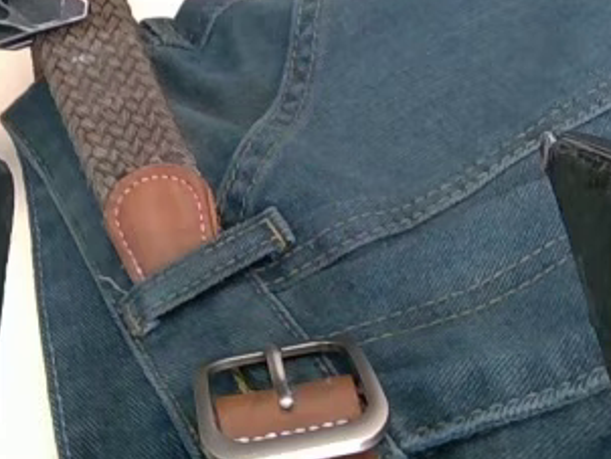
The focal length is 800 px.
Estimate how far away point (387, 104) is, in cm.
25.7
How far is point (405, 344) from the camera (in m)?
0.19
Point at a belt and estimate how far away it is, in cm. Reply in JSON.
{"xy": [294, 445], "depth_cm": 16.7}
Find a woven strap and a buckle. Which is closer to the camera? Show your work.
Woven strap: pixel (136, 156), depth ≈ 24.4 cm
Buckle: pixel (235, 455), depth ≈ 16.6 cm
Depths: 16.6 < 24.4
Closer to the camera: buckle
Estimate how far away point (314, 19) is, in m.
0.30
